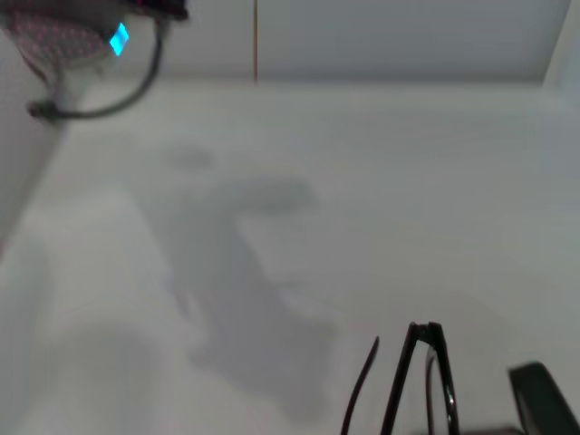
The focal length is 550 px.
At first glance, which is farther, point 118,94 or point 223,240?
point 118,94

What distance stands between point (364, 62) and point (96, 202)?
1.339 feet

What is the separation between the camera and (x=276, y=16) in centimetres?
69.1

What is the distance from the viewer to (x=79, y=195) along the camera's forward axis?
52.1cm

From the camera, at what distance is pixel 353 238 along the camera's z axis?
489mm

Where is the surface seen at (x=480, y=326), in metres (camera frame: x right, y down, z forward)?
(0.139, 0.081, 0.416)

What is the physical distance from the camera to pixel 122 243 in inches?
18.40

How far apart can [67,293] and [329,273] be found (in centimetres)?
20.4

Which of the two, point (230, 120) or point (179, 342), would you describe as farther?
point (230, 120)

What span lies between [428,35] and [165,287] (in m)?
0.496

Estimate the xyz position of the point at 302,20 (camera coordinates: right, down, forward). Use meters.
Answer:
(0.008, -0.251, 0.696)

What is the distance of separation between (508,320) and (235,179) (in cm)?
28.7

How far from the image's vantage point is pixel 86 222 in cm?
48.7

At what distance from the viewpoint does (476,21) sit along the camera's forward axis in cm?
71.5

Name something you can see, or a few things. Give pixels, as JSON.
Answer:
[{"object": "glasses", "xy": [397, 384]}]

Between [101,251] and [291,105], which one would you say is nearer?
[101,251]

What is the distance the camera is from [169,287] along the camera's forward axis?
431 millimetres

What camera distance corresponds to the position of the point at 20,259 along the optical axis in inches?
17.61
